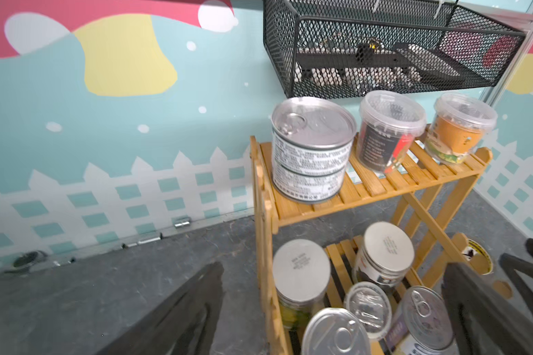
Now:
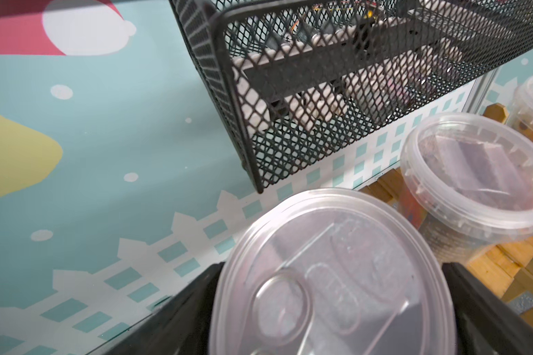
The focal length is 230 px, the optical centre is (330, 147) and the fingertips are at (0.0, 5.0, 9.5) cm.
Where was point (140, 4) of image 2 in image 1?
[246, 11]
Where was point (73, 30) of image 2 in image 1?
[209, 16]
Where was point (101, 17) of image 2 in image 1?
[225, 13]
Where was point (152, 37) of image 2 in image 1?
[245, 29]
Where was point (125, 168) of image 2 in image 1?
[202, 103]
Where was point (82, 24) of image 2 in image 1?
[215, 14]
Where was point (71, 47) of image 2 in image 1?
[205, 24]
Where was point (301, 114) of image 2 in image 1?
[318, 78]
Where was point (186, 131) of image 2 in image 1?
[244, 92]
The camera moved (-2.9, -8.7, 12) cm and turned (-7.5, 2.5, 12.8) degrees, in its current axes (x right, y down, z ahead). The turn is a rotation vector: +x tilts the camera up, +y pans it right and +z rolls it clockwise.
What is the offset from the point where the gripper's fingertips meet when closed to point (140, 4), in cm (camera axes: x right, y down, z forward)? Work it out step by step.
In image 1: (246, 11)
Lens distortion: small, but non-square pixels can throw off triangulation
Depth: about 18.2 cm
Right of the camera: about -15.1 cm
Down from the camera: about -10.6 cm
From the fingertips = (right, down, depth) - fingertips = (-15.1, -10.6, 18.2) - (0.0, 5.0, 9.5) = (-15.1, -15.6, 8.7) cm
Between the fingers? no
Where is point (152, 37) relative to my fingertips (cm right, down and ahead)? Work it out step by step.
In image 1: (245, 29)
Lens distortion: small, but non-square pixels can throw off triangulation
Depth: about 19.6 cm
Right of the camera: about -15.2 cm
Down from the camera: about -8.8 cm
From the fingertips = (right, down, depth) - fingertips = (-15.2, -8.8, 19.6) - (0.0, 5.0, 9.5) = (-15.2, -13.8, 10.1) cm
Between the fingers? no
